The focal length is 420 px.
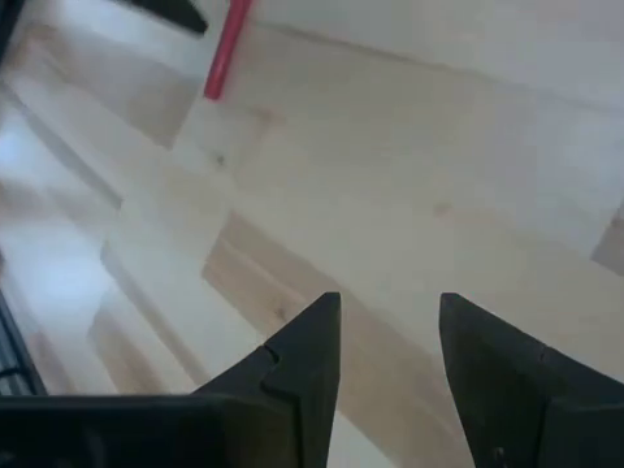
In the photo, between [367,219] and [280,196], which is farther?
[280,196]

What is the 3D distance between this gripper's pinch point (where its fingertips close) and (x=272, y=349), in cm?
4.3

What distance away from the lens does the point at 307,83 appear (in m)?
0.202

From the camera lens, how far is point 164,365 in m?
0.230

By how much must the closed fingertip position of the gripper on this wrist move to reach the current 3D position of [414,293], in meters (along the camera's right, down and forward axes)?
(0.016, 0.002, 0.042)

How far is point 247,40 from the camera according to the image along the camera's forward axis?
23.8 centimetres

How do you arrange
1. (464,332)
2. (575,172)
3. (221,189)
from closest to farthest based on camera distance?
(464,332) < (575,172) < (221,189)

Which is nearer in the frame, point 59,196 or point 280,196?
point 280,196

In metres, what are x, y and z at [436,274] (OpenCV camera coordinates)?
(0.044, 0.014, 0.146)

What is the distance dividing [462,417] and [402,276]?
0.232ft

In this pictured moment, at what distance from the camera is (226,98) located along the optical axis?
23.9cm

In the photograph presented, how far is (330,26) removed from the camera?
200mm

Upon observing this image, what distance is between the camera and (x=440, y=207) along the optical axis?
0.149 m

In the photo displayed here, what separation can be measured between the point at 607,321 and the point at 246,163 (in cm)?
17.0

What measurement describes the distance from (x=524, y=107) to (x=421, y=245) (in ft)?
0.192

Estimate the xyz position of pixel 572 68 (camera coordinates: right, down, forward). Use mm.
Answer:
(84, -54, 129)

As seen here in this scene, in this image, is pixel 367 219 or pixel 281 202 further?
pixel 281 202

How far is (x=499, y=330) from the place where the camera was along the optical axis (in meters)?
0.079

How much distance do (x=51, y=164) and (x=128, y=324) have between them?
0.196m

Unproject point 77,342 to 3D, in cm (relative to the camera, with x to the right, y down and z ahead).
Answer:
(-15.4, 7.2, 29.1)

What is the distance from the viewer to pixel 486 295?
0.133m

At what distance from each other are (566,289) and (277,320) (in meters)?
0.115

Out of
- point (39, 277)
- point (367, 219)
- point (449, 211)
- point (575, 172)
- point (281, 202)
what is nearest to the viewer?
point (575, 172)

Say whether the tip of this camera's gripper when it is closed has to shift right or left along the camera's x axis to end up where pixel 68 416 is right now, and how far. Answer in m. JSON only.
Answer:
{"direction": "left", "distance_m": 0.041}

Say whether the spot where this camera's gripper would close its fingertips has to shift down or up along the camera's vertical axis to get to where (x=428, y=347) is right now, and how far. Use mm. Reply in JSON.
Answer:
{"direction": "down", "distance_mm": 20}

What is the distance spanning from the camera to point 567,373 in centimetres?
6.1

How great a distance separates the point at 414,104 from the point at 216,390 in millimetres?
137
